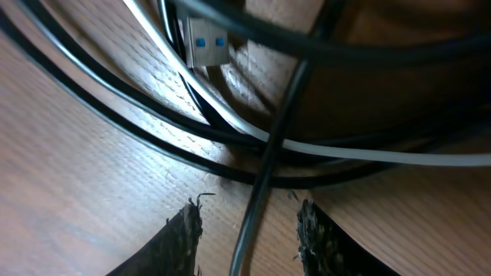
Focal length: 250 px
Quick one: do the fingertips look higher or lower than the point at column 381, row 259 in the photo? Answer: Higher
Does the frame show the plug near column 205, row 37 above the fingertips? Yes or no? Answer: Yes
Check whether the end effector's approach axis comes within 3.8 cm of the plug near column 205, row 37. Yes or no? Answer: No
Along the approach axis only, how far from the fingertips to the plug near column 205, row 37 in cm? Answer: About 1.2 cm
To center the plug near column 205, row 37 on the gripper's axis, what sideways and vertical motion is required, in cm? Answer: Left 1.2 cm, then up 6.7 cm
